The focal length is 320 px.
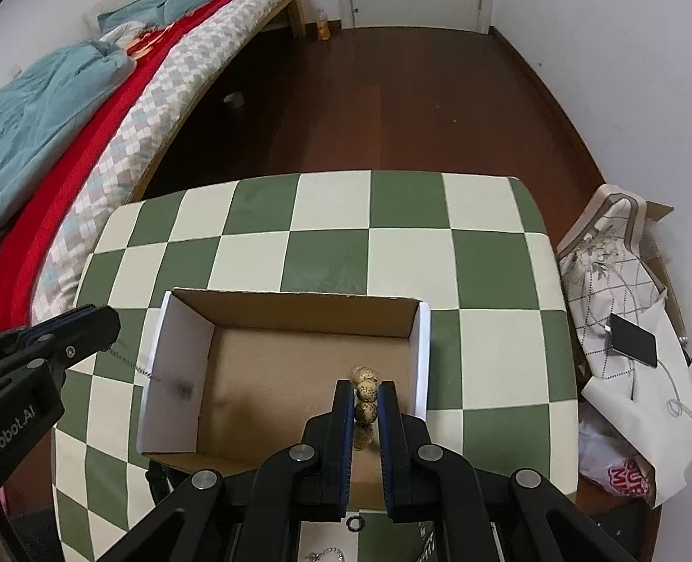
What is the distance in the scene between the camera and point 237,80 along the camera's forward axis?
1.395 m

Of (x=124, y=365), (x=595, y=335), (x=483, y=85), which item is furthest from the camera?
(x=483, y=85)

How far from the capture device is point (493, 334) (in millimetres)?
237

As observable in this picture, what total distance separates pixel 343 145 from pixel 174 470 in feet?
3.382

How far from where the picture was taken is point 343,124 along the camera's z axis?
1.072m

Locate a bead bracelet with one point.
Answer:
(365, 398)

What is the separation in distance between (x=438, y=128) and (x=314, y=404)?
1.078 m

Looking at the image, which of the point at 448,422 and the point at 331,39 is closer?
the point at 448,422

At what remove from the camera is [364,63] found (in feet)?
4.312

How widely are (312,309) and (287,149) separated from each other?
97.9 centimetres

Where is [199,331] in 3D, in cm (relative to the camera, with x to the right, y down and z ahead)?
(-12.3, 4.0, 24.4)

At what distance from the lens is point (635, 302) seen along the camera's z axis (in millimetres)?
462

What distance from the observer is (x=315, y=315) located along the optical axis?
22.0 centimetres

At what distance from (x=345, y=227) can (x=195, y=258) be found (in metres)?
0.160

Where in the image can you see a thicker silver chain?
(423, 560)

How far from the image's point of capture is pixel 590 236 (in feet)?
1.577

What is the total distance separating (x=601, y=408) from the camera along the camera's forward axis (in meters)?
0.385

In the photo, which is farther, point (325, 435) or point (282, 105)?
point (282, 105)

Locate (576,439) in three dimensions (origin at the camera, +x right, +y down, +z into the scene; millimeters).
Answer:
(192, 128, 187)

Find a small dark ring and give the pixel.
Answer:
[353,523]
